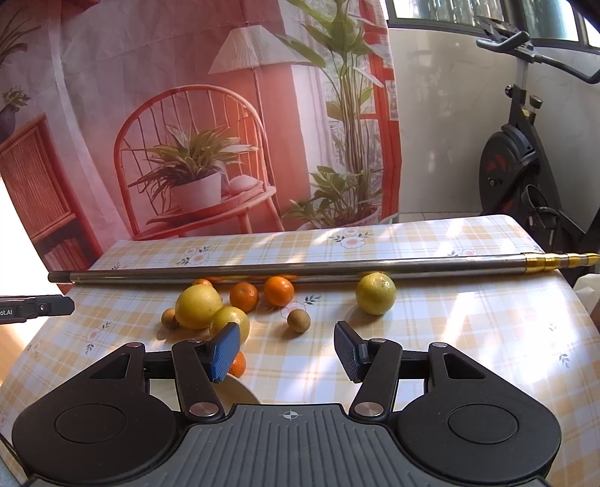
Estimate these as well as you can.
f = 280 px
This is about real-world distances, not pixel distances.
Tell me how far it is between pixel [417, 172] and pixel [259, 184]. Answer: 89.8 centimetres.
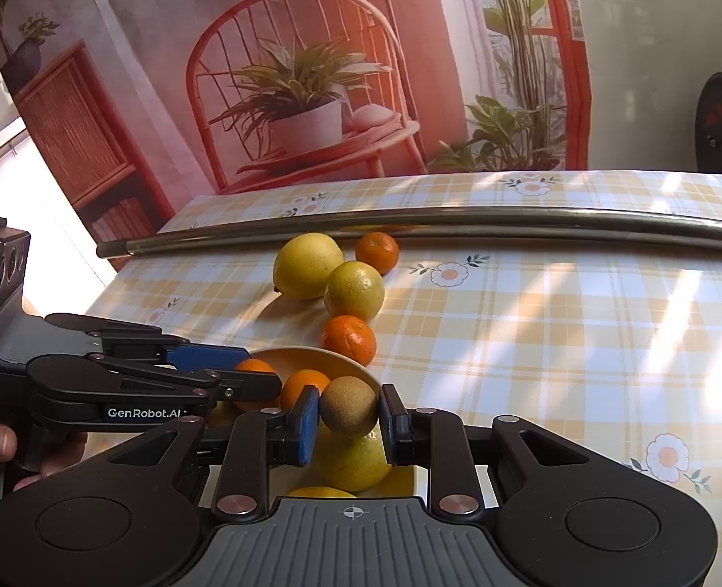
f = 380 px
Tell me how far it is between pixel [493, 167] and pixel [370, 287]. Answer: 68.9 centimetres.
